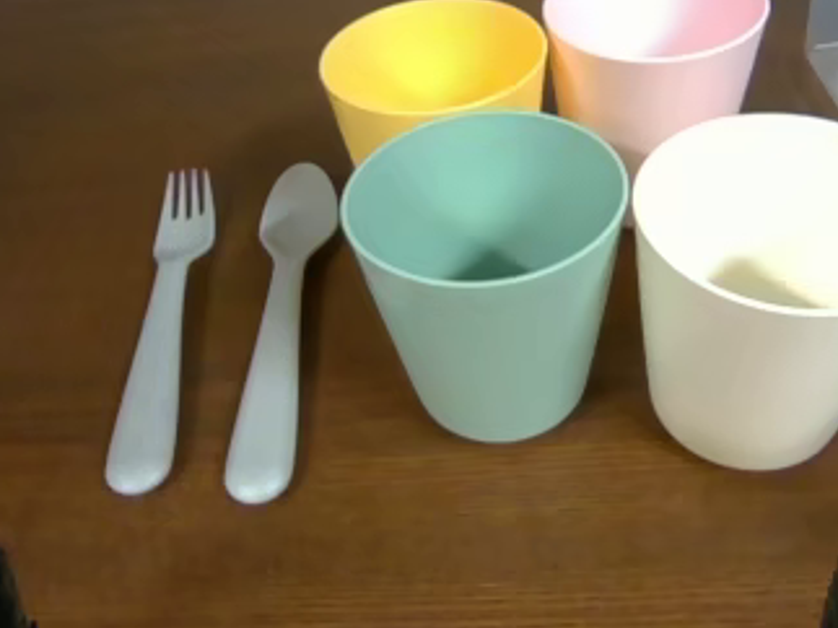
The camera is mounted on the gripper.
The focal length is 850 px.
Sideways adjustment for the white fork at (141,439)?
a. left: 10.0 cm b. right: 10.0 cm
a
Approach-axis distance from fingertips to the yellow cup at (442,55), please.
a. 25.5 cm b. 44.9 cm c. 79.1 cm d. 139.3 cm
a
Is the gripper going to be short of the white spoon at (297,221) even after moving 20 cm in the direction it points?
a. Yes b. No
a
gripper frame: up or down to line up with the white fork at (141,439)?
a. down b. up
a
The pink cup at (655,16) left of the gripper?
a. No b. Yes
a
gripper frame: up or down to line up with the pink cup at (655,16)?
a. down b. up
b
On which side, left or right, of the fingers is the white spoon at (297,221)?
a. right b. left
b
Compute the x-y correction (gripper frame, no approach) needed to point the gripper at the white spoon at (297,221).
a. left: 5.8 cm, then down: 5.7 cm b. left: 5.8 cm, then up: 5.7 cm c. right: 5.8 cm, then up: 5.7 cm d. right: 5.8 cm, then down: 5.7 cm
a
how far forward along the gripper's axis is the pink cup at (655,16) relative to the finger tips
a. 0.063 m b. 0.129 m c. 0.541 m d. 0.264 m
d
